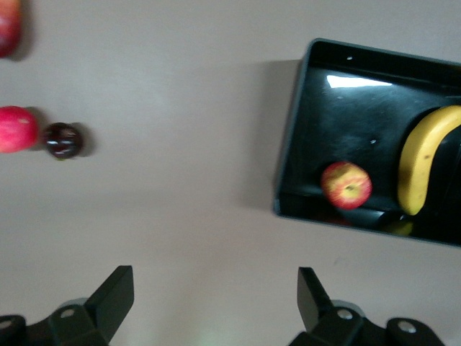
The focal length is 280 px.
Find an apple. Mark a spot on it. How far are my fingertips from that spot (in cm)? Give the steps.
Where the fingertips would meet: pixel (215, 281), depth ~ 16.4 cm
Apple: pixel (346, 186), depth ~ 42.2 cm
Forward = object depth - fingertip depth = 42.2 - 16.4 = 25.8 cm
Right of the fingertips ~ 18.3 cm
Down from the fingertips ~ -4.7 cm
Straight-line distance = sqrt(forward**2 + right**2 + down**2) = sqrt(25.8**2 + 18.3**2 + (-4.7)**2) = 32.0 cm
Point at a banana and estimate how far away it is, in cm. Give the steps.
Pixel: (421, 158)
Edge pixels: (399, 205), (445, 106)
Size in pixels = sqrt((445 - 399)**2 + (205 - 106)**2) = 109 px
Real size ~ 17.0 cm
Depth = focal length * real size / size in pixels = 280 * 17.0 / 109 = 43.7 cm
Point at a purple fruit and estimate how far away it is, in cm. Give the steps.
Pixel: (62, 140)
Edge pixels: (57, 122), (69, 158)
Size in pixels = sqrt((69 - 57)**2 + (158 - 122)**2) = 38 px
Real size ~ 5.9 cm
Depth = focal length * real size / size in pixels = 280 * 5.9 / 38 = 43.5 cm
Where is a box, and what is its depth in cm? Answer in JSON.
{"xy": [294, 145], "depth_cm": 47.5}
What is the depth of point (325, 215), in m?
0.433
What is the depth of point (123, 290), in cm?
13.8
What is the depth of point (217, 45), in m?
0.439
